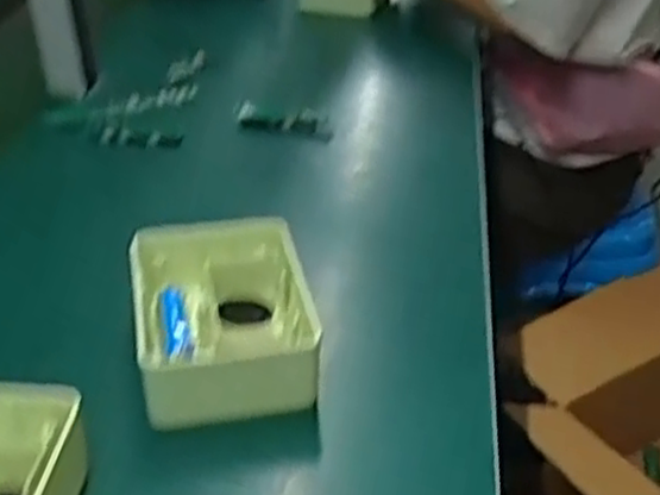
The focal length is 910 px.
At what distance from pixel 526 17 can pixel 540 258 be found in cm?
35.3

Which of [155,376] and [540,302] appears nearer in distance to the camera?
[155,376]

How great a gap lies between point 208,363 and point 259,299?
0.10 metres

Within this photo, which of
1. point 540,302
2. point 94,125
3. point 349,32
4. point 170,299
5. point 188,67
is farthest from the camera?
point 540,302

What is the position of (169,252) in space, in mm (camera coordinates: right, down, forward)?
(-109, 4, 619)

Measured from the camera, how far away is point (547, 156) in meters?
1.15

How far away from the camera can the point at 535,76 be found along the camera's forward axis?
1048mm

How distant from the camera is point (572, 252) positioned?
123.6cm

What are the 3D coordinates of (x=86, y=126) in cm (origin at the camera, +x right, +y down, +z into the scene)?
(-22.7, -11.2, 84.7)

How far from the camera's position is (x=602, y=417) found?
43.90 inches

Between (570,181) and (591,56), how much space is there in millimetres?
199

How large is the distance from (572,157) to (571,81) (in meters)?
0.12

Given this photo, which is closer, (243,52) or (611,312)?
(611,312)

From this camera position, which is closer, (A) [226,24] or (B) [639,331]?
(B) [639,331]

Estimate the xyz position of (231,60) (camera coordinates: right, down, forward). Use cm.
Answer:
(-14.6, -27.8, 134.7)

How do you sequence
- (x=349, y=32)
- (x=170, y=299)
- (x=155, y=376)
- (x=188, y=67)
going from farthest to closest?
(x=349, y=32)
(x=188, y=67)
(x=170, y=299)
(x=155, y=376)

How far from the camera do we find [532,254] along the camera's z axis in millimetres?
1229

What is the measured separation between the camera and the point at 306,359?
52.9 cm

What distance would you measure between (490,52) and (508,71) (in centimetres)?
5.8

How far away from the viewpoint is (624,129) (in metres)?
1.10

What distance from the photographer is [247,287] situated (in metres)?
0.62

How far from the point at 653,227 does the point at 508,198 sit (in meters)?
0.23

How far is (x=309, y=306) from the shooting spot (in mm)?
551
